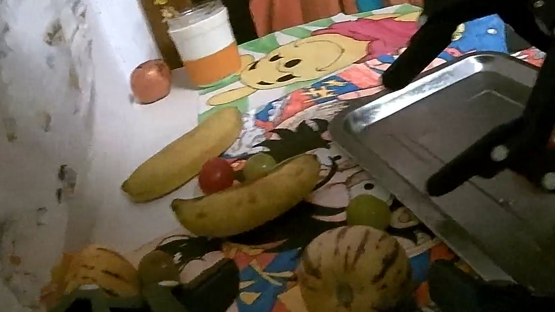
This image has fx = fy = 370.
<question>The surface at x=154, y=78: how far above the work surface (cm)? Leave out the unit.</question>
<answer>3.6</answer>
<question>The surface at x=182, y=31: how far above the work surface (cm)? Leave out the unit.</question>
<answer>8.7</answer>
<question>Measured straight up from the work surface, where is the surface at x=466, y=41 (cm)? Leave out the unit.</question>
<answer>1.6</answer>
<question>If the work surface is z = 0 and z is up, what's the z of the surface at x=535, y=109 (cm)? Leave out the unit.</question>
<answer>8.6</answer>
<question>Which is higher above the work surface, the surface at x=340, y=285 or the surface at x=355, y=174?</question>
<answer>surface at x=340, y=285</answer>
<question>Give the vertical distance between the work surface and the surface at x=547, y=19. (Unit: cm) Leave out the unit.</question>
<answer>11.8</answer>
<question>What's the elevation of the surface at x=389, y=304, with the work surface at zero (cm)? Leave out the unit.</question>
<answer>3.4</answer>
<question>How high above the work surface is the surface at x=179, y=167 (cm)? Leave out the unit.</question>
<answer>1.6</answer>
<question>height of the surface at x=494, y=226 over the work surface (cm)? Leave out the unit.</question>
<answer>0.0</answer>
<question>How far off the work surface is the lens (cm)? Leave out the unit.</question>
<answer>16.7</answer>
